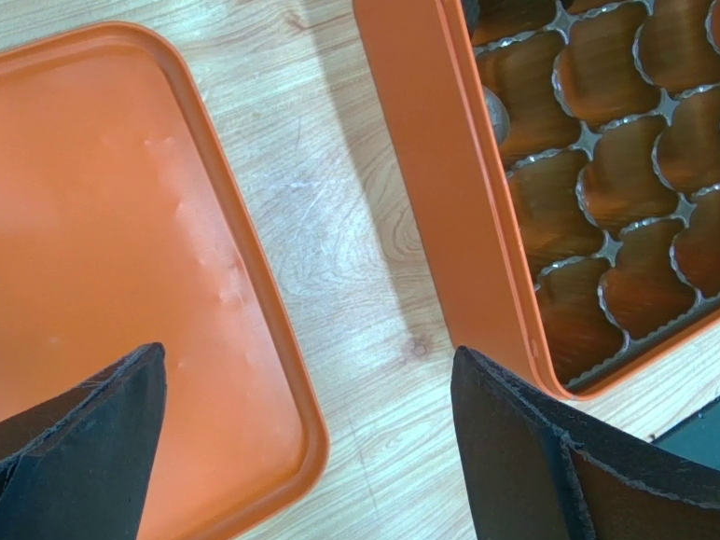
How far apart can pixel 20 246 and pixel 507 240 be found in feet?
0.538

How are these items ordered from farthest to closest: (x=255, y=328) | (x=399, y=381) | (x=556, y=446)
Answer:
1. (x=399, y=381)
2. (x=255, y=328)
3. (x=556, y=446)

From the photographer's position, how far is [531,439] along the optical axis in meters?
0.096

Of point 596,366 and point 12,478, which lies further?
point 596,366

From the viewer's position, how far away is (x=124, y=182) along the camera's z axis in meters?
0.204

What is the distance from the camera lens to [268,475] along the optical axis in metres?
0.239

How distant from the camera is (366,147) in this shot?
24.6cm

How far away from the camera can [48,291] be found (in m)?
0.196

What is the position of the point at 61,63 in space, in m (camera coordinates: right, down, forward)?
(-0.098, -0.067, 0.192)

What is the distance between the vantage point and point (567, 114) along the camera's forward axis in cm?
23.1

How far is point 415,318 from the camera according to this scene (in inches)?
10.42

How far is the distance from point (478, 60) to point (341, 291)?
0.106 meters

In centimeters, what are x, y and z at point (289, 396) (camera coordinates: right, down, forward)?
(-2.8, 5.1, 24.0)

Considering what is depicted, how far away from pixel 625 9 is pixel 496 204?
0.098 m

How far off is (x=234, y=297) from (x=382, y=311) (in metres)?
0.065

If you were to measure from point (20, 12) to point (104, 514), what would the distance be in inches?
6.49

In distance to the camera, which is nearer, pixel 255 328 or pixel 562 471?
pixel 562 471

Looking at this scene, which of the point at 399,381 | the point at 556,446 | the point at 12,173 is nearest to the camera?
the point at 556,446

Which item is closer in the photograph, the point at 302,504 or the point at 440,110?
the point at 440,110

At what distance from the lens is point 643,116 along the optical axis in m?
0.246

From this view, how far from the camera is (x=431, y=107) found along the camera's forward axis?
0.708ft

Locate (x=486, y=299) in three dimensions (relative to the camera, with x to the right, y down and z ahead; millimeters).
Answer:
(47, 12, 234)

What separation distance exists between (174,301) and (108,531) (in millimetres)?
121
